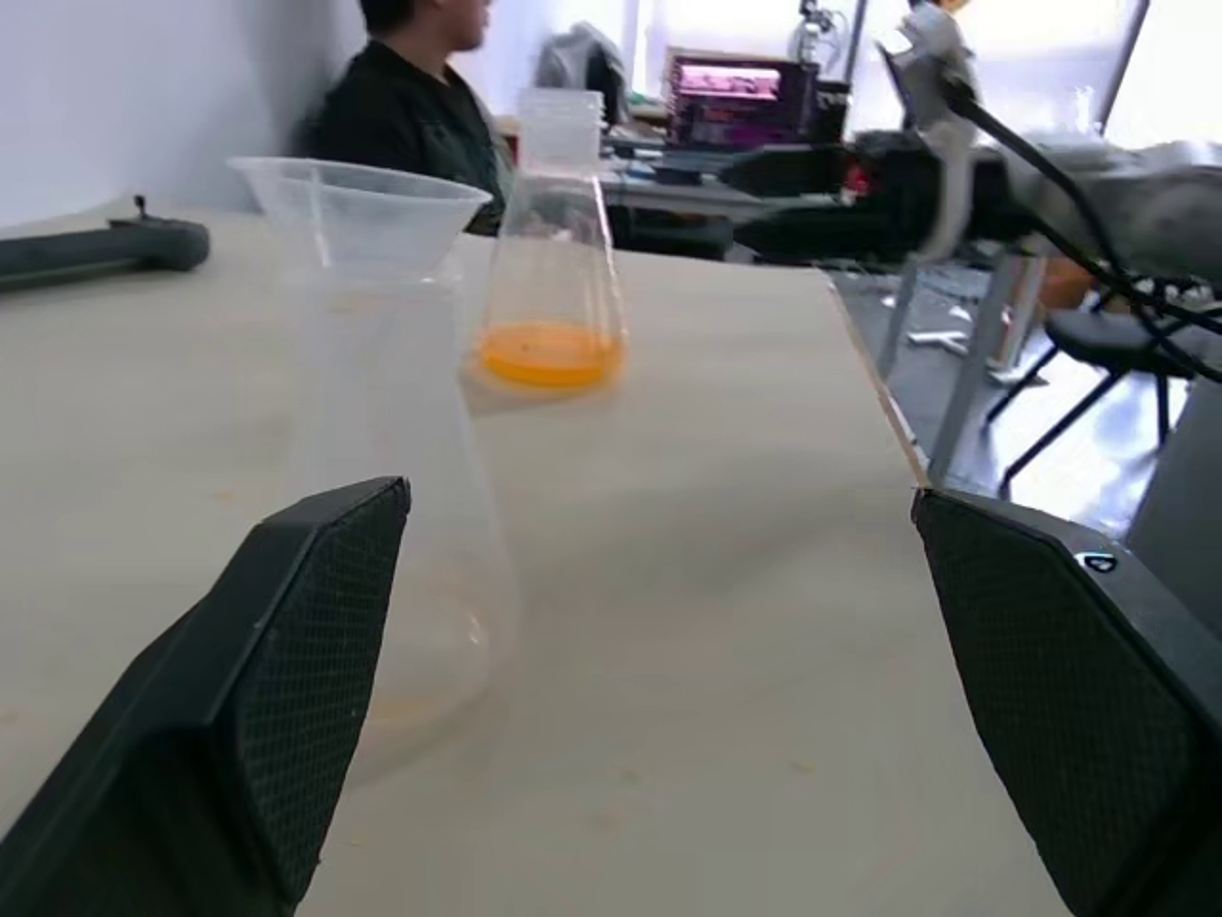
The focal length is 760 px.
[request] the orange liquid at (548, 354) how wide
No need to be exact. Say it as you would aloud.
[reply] thirty-seven millimetres
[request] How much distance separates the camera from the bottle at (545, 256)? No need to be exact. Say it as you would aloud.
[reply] four hundred thirteen millimetres
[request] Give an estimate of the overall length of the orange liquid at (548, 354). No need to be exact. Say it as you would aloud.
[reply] eighty-six millimetres
